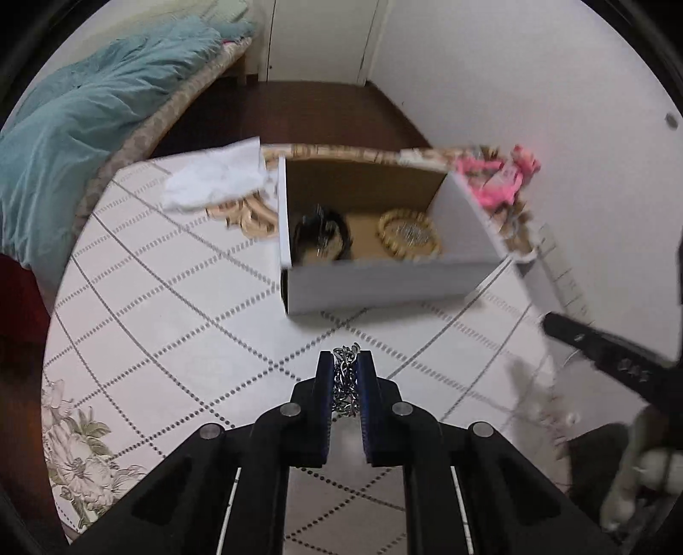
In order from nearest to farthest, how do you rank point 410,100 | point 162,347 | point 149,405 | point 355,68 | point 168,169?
point 149,405 → point 162,347 → point 168,169 → point 410,100 → point 355,68

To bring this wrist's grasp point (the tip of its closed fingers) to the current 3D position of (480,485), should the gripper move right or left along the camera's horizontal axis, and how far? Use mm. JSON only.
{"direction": "right", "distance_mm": 33}

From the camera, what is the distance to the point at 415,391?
0.197 m

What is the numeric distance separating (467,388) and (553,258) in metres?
0.733

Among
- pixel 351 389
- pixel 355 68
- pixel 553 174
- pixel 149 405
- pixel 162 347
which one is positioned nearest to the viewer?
pixel 351 389

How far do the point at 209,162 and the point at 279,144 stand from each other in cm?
98.3

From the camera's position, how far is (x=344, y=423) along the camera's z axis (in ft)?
0.576

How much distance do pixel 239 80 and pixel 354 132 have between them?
4.015 ft

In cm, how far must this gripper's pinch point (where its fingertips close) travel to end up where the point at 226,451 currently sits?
8.1

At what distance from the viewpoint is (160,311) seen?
0.187 metres

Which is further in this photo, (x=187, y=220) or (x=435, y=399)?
(x=187, y=220)

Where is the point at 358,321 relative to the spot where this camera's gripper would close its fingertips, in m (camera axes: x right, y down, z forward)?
(0.013, -0.008, 0.089)

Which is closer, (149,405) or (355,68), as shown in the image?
(149,405)

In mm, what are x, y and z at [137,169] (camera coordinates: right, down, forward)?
(-307, -180, 270)

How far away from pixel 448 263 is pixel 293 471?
0.187 meters

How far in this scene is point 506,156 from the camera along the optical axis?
0.727m

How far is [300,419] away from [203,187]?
28.7 cm

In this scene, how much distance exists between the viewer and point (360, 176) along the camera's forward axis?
24.0 centimetres

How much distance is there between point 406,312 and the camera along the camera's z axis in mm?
233

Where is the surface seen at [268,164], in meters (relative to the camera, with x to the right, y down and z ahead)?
(-0.098, -0.164, 0.305)

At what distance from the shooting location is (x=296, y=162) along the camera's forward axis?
212 mm

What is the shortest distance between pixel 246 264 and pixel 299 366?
0.342 feet

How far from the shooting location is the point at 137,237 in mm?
217

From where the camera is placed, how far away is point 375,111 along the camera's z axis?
1529 millimetres

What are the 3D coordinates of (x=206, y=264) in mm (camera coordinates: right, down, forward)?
(-126, -23, 218)

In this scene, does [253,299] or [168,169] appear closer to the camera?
[253,299]

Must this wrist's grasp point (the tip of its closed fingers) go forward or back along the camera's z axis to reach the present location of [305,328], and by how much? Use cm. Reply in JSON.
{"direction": "forward", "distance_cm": 7.7}
